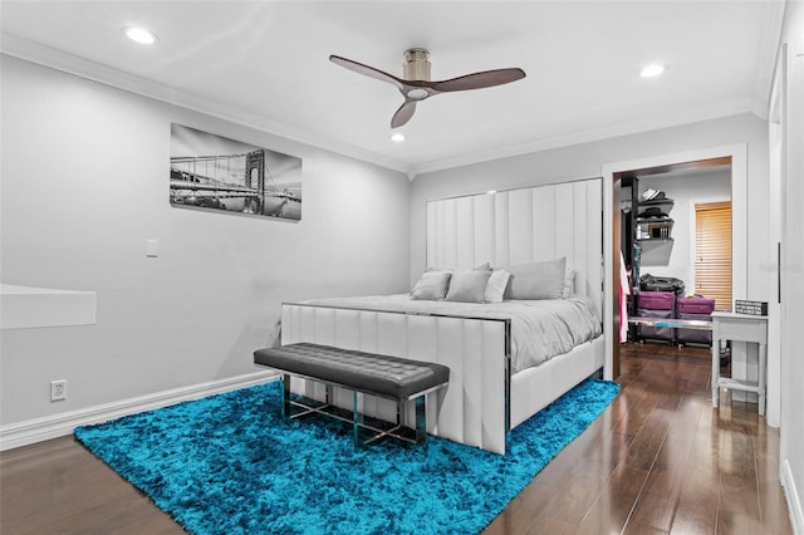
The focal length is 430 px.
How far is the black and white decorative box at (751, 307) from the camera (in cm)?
318.4
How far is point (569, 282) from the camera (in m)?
4.168
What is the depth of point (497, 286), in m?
3.916
